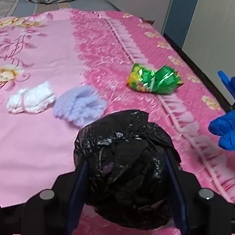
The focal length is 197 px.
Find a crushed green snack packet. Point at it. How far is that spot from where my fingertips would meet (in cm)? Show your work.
Where the fingertips would meet: at (125, 159), depth ~ 13.1 cm
Crushed green snack packet: at (153, 79), depth ~ 37.4 cm
Forward = object depth - fingertip depth = 37.4 - 13.1 = 24.3 cm
Right of the fingertips ~ 5.3 cm
Down from the fingertips ~ -9.0 cm
Total distance = sqrt(forward**2 + right**2 + down**2) = sqrt(24.3**2 + 5.3**2 + (-9.0)**2) = 26.4 cm
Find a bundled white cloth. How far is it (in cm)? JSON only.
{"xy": [31, 100], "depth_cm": 28.9}
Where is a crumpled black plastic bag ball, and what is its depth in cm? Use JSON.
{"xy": [126, 172], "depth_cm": 9.5}
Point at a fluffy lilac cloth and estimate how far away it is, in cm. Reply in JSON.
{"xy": [79, 105], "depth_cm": 27.2}
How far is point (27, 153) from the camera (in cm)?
24.5
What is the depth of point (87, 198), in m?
0.101
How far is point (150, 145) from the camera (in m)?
0.110
